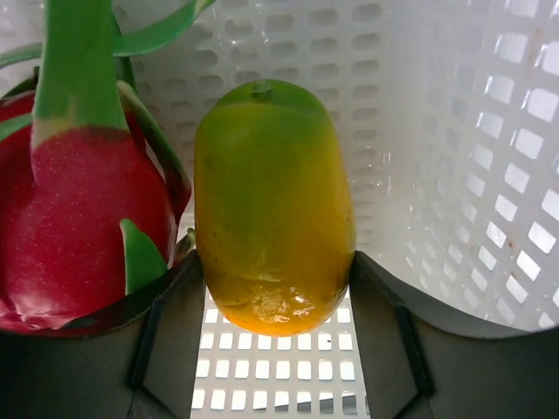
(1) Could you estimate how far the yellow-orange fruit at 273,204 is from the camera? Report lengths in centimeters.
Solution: 10.9 centimeters
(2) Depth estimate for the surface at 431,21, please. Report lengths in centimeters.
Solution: 11.5 centimeters
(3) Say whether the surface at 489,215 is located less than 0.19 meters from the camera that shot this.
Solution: Yes
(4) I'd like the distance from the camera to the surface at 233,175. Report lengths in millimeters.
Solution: 107 millimeters
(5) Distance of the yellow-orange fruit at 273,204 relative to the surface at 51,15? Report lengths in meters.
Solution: 0.075 meters
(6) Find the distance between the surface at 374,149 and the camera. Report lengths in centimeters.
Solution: 15.2 centimeters
